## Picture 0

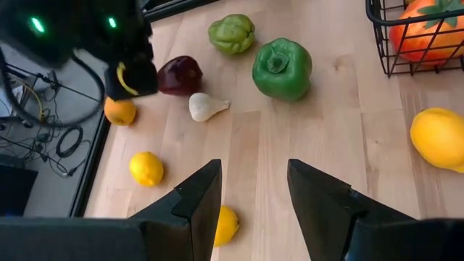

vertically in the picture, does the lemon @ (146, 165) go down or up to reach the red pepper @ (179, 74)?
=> up
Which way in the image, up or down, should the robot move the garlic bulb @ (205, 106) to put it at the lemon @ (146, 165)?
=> down
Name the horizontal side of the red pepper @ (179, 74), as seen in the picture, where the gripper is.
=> right
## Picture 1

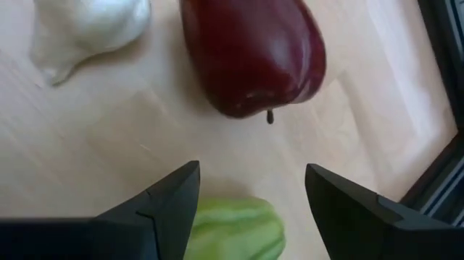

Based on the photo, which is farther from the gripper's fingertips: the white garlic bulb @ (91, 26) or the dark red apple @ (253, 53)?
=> white garlic bulb
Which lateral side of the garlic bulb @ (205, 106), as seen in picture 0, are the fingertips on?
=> right
